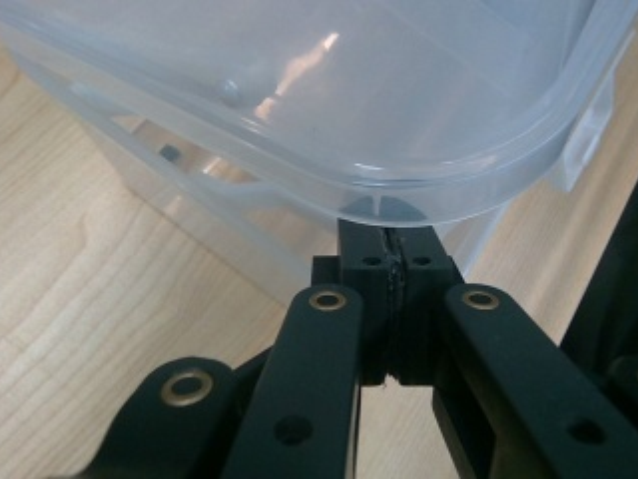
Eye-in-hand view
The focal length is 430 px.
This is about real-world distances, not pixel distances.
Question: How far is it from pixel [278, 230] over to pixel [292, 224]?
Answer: 0.009 m

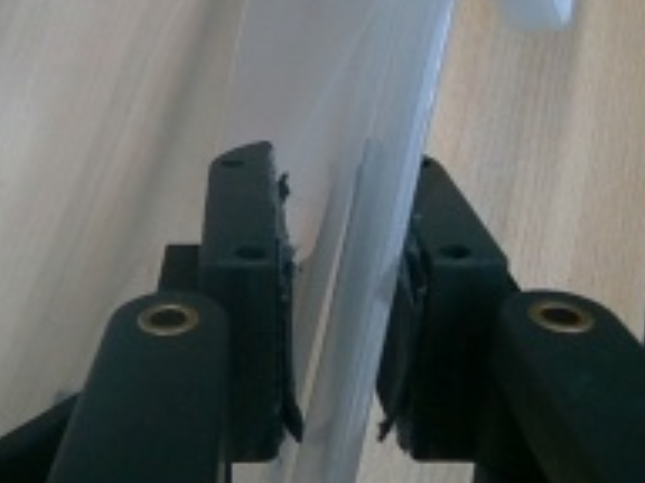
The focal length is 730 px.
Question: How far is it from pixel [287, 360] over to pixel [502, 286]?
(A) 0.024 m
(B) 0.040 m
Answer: (A) 0.024 m

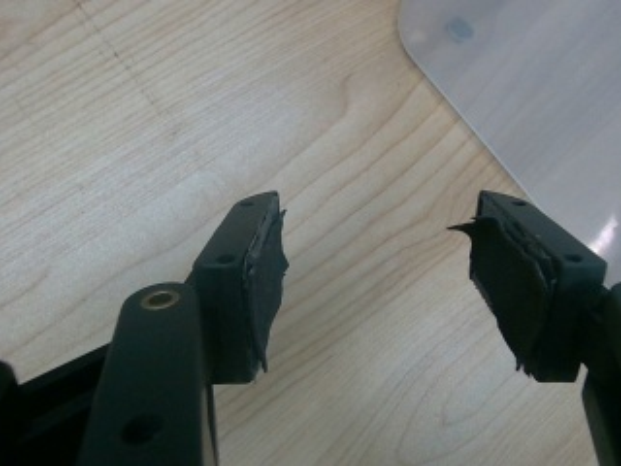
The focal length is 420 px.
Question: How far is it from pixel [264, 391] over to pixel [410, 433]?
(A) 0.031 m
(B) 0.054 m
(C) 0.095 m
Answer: (B) 0.054 m

